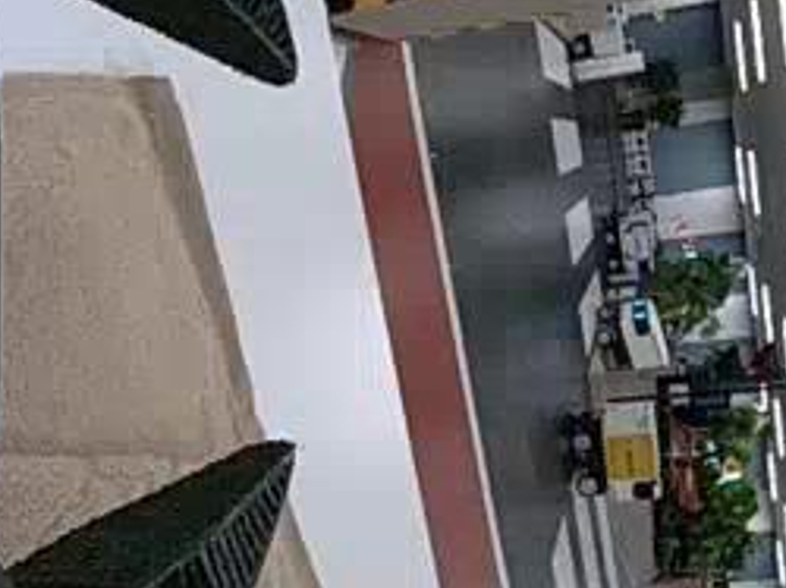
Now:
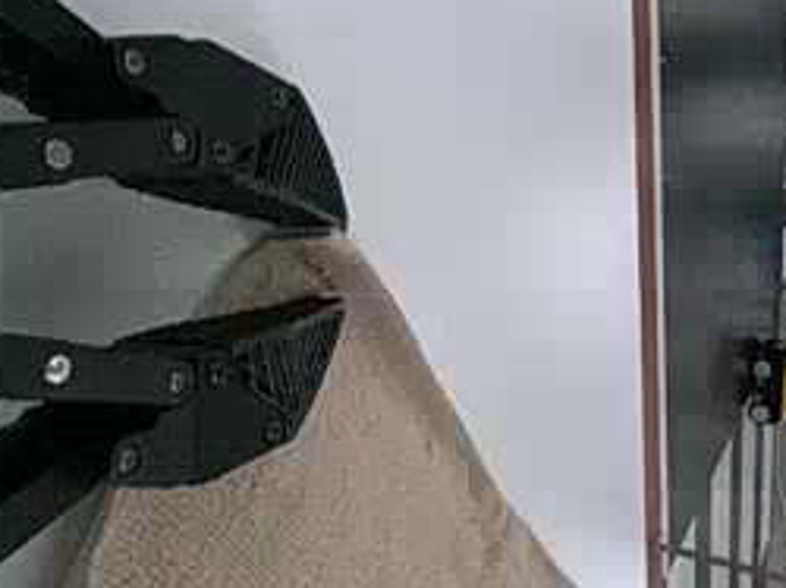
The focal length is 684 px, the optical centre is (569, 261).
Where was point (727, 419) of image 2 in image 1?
[558, 499]
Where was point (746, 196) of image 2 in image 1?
[537, 283]
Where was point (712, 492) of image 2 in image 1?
[555, 576]
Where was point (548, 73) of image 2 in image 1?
[259, 114]
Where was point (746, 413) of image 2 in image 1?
[575, 489]
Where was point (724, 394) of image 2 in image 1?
[550, 475]
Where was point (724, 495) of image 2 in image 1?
[568, 576]
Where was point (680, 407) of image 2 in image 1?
[507, 493]
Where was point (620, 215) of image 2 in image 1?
[352, 238]
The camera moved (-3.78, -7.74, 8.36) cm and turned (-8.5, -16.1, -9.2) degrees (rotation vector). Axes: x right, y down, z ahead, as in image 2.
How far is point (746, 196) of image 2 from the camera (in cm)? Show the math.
Same point in image 1: (537, 283)
Lens distortion: small
Corrected for the turn = (537, 283) rotated by (8.5, 16.1, 9.2) degrees = (737, 190)
Disparity in x = 737 − 746 = -9 px, too small to triangulate
Depth by eye ≈ 484.6 cm
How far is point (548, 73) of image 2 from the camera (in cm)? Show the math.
Same point in image 1: (259, 114)
Lens distortion: small
Corrected for the turn = (259, 114) rotated by (8.5, 16.1, 9.2) degrees = (494, -13)
Disparity in y = -13 − 73 = -86 px
Pixels from centre = -13 − 261 = -274 px
Depth = (focal length × move down − pixels from centre × move ahead) ÷ disparity = (684 × (-7.74) − (-274) × 8.36) ÷ (-86) = (-5294.16 − (-2290.64)) ÷ (-86) = -3003.52 ÷ (-86) = 34.9 cm
